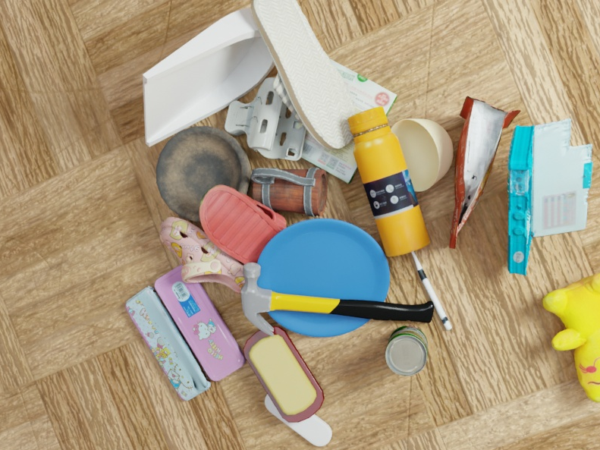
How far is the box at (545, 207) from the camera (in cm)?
106.1
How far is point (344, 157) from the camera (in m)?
1.166
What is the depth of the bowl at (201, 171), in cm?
119.7
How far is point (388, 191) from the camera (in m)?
1.088
